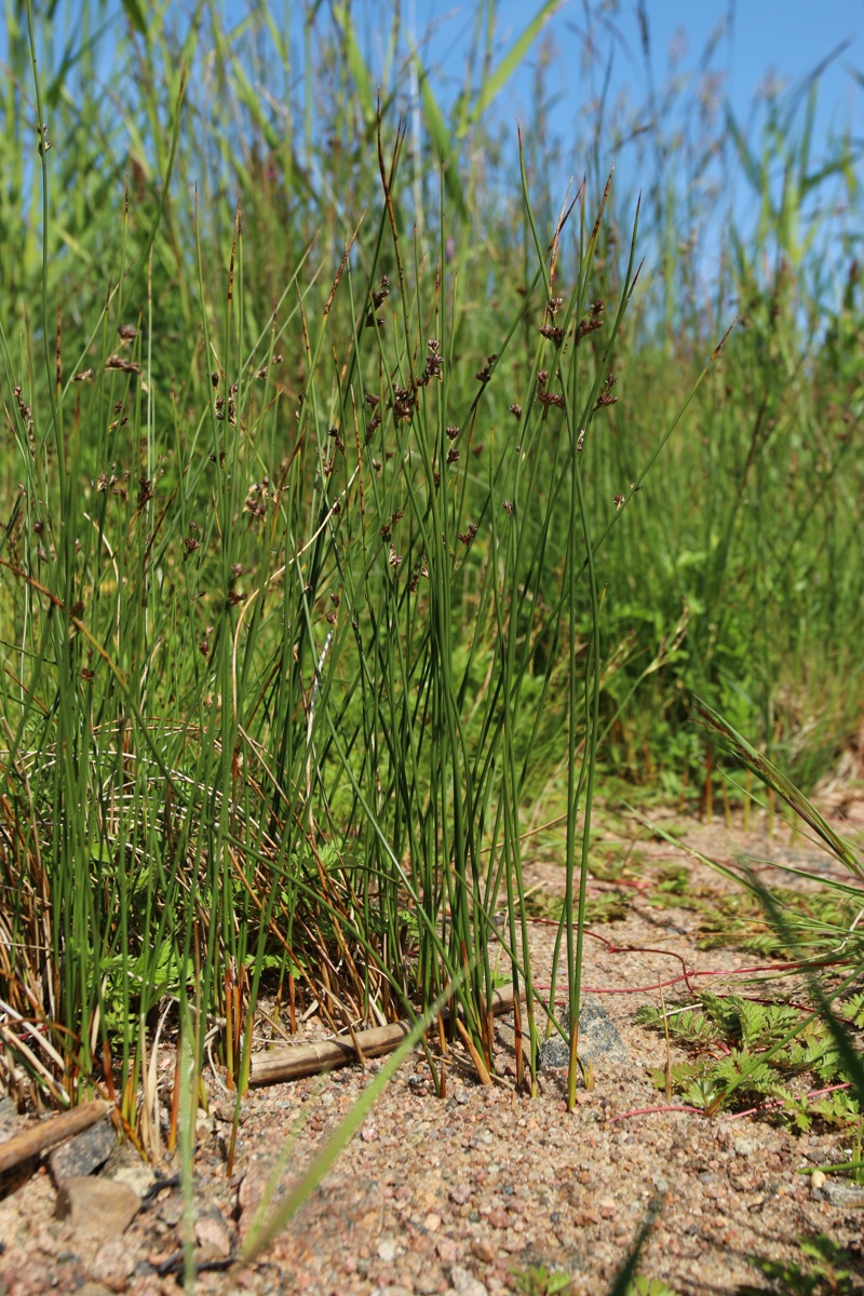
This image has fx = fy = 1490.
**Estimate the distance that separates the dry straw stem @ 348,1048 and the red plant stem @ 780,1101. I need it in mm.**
Roughly 205 millimeters in a straight line.

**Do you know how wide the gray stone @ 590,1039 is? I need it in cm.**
Roughly 4.0 centimeters.

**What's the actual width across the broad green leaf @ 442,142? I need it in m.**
Approximately 0.019 meters.

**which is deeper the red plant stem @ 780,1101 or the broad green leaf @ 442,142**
It would be the broad green leaf.

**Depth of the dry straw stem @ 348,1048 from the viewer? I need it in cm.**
The camera is 70.9 centimeters from the dry straw stem @ 348,1048.

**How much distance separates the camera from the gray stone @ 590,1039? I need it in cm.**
The depth is 73.7 centimeters.

